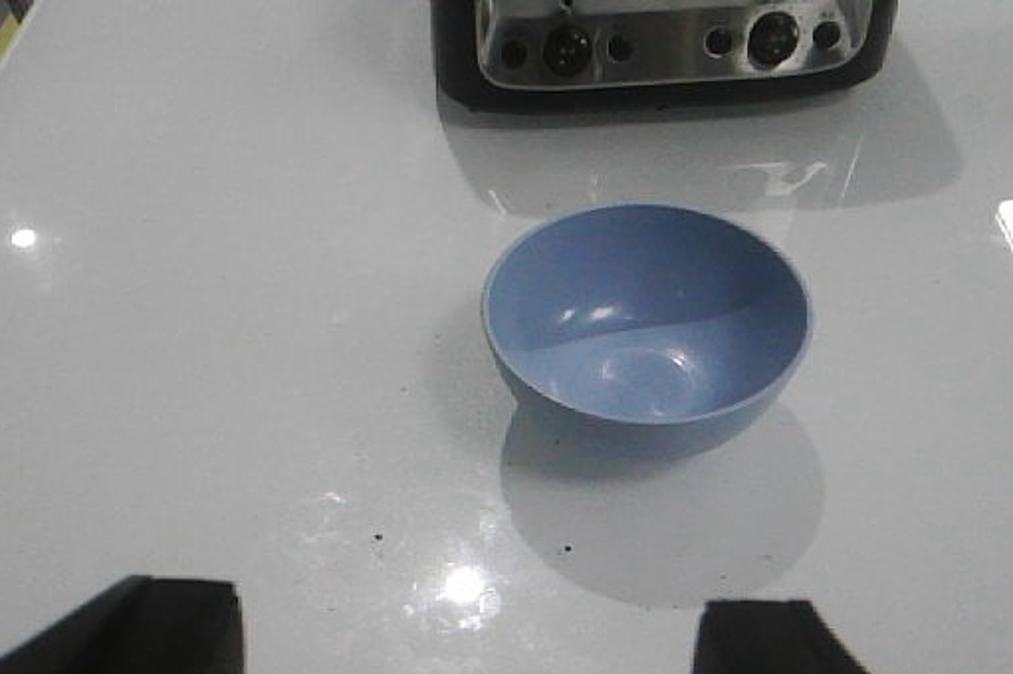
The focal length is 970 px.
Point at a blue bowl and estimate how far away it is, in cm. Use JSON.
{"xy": [649, 326], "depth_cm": 46.1}
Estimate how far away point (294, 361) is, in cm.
47.0
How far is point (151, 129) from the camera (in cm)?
60.9
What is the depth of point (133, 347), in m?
0.482
